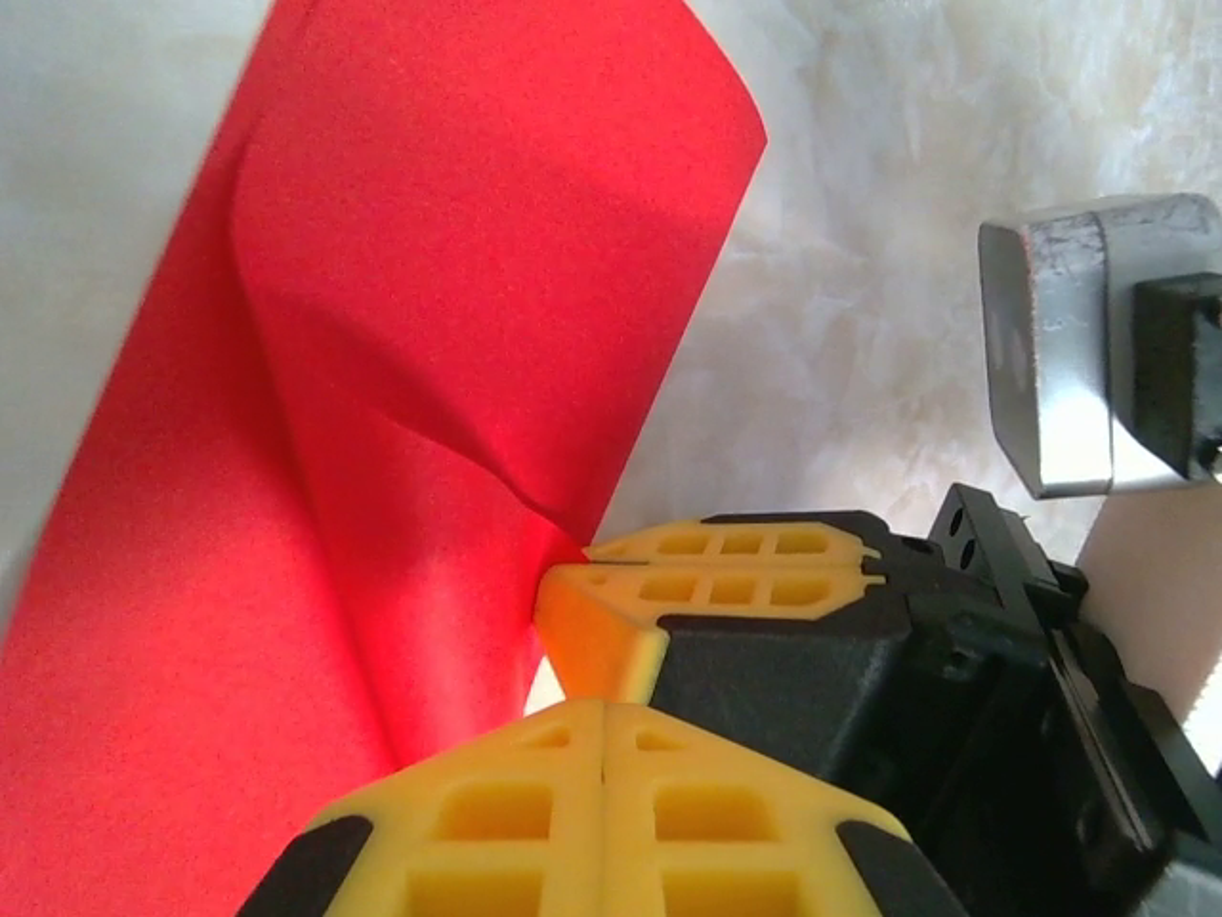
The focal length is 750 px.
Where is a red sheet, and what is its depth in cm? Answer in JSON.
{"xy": [430, 277], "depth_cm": 12.6}
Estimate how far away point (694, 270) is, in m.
0.168
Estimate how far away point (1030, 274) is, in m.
0.100
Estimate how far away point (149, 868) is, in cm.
11.7
